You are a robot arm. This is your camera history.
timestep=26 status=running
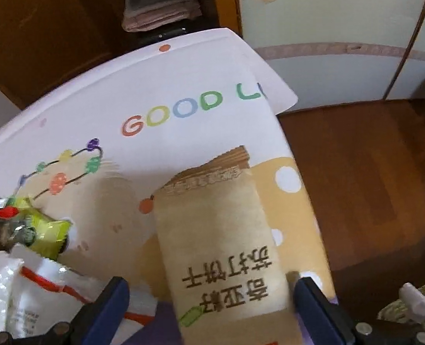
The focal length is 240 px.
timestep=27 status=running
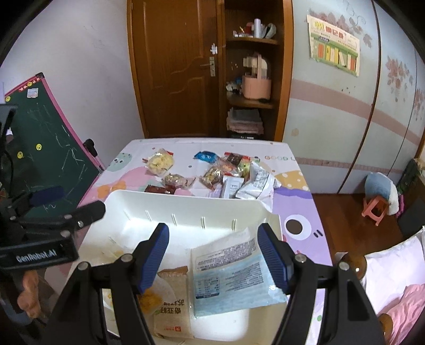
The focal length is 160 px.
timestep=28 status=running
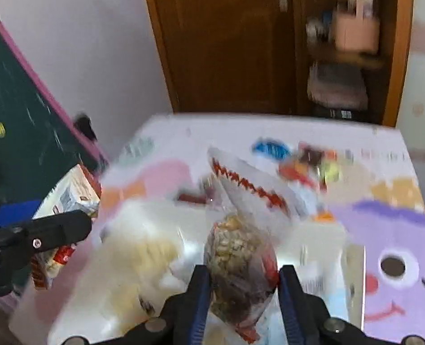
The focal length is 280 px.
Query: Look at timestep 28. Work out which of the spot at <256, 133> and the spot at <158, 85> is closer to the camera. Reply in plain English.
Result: Comparing how far the spot at <256, 133> and the spot at <158, 85> are from the camera, the nearer is the spot at <256, 133>.
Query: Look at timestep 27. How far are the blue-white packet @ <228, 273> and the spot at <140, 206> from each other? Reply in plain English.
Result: Measured in 3D, the distance from the blue-white packet @ <228, 273> to the spot at <140, 206> is 211 millimeters.
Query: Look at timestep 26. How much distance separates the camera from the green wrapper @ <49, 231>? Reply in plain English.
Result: The estimated depth of the green wrapper @ <49, 231> from the camera is 137 millimeters.
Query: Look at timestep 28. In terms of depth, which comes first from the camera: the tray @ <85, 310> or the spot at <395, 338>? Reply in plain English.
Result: Of the tray @ <85, 310> and the spot at <395, 338>, nearest the camera position is the spot at <395, 338>.
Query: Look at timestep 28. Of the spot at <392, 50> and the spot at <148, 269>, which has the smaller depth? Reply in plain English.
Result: Between the spot at <392, 50> and the spot at <148, 269>, the lens is nearest to the spot at <148, 269>.
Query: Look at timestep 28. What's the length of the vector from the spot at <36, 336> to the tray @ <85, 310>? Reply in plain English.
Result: Going straight from the spot at <36, 336> to the tray @ <85, 310> covers 150 millimeters.
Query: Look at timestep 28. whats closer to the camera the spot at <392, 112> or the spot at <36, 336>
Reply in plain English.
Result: Checking the spot at <392, 112> against the spot at <36, 336>, the one with less depth is the spot at <36, 336>.
